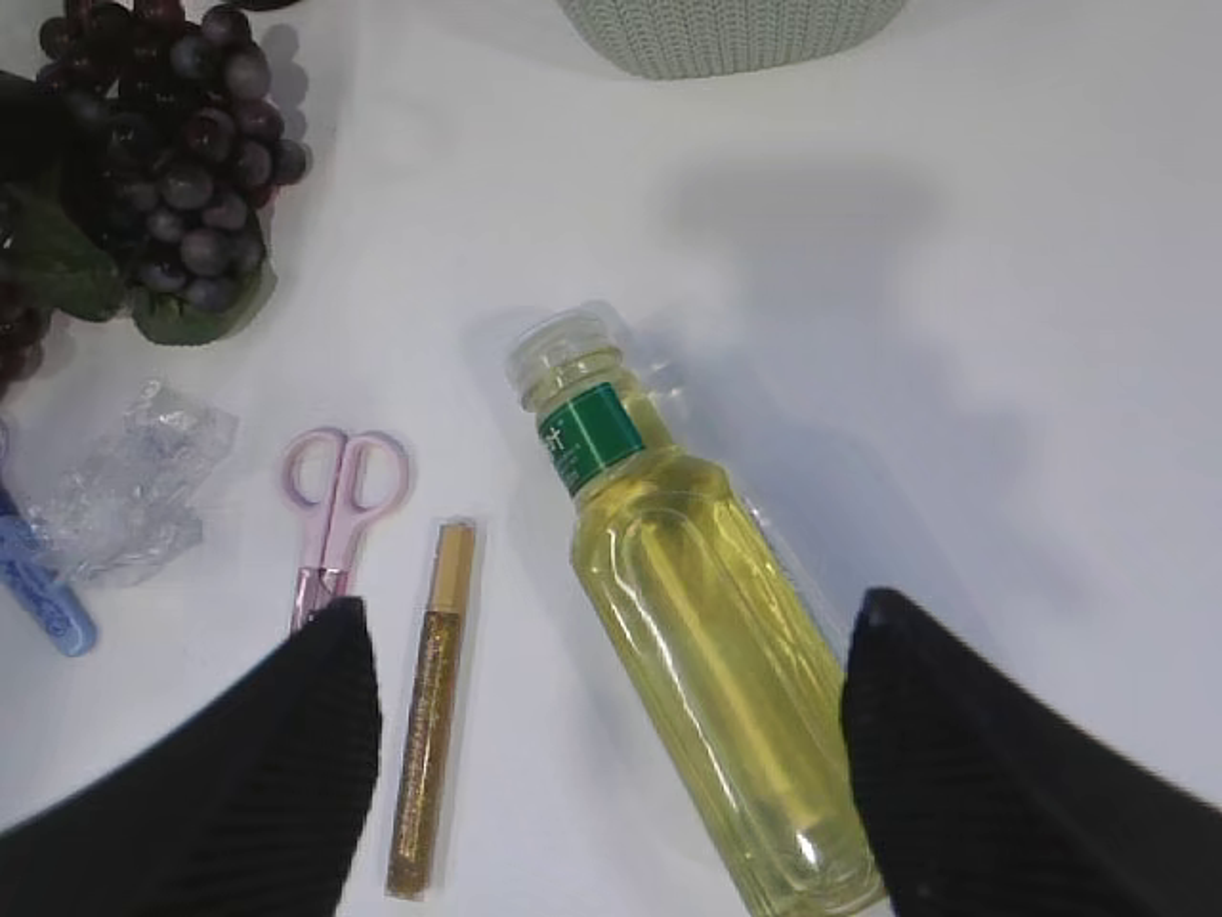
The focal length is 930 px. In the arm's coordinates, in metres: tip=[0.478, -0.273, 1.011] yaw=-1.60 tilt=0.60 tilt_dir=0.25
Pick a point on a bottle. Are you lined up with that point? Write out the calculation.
Bottle: at (728, 660)
Going straight down, the gripper lands at: (699, 582)
Error right in the image: about 0.008 m
Error up in the image: about -0.024 m
Image right, in the arm's axes = (cos(yaw), sin(yaw)) = (cos(-1.60), sin(-1.60)) = (-0.029, -1.000)
Image up, in the arm's axes = (-sin(yaw), cos(yaw)) = (1.000, -0.029)
Move = error right * image right + error up * image up = 0.008 * (-0.029, -1.000) + (-0.024) * (1.000, -0.029) = (-0.024, -0.007) m
Target = tip + move = (0.478, -0.273) + (-0.024, -0.007) = (0.454, -0.280) m
Distance to move = sqrt((-0.024)^2 + (-0.007)^2) = 0.025 m
Lined up (within 0.02 m)? 0.025 >= 0.02, so no
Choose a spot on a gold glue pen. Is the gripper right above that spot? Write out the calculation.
Gold glue pen: at (426, 749)
Going straight down, the gripper lands at: (699, 582)
Error right in the image: about -0.101 m
Error up in the image: about -0.059 m
Image right, in the arm's axes = (cos(yaw), sin(yaw)) = (cos(-1.60), sin(-1.60)) = (-0.029, -1.000)
Image up, in the arm's axes = (-sin(yaw), cos(yaw)) = (1.000, -0.029)
Move = error right * image right + error up * image up = -0.101 * (-0.029, -1.000) + (-0.059) * (1.000, -0.029) = (-0.056, 0.103) m
Target = tip + move = (0.478, -0.273) + (-0.056, 0.103) = (0.422, -0.170) m
Distance to move = sqrt((-0.056)^2 + 0.103^2) = 0.117 m
Lined up (within 0.02 m)? 0.117 >= 0.02, so no
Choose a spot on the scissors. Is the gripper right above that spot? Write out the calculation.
Scissors: at (337, 520)
Going straight down, the gripper lands at: (699, 582)
Error right in the image: about -0.144 m
Error up in the image: about 0.024 m
Image right, in the arm's axes = (cos(yaw), sin(yaw)) = (cos(-1.60), sin(-1.60)) = (-0.029, -1.000)
Image up, in the arm's axes = (-sin(yaw), cos(yaw)) = (1.000, -0.029)
Move = error right * image right + error up * image up = -0.144 * (-0.029, -1.000) + 0.024 * (1.000, -0.029) = (0.028, 0.143) m
Target = tip + move = (0.478, -0.273) + (0.028, 0.143) = (0.506, -0.130) m
Distance to move = sqrt(0.028^2 + 0.143^2) = 0.146 m
Lined up (within 0.02 m)? 0.146 >= 0.02, so no
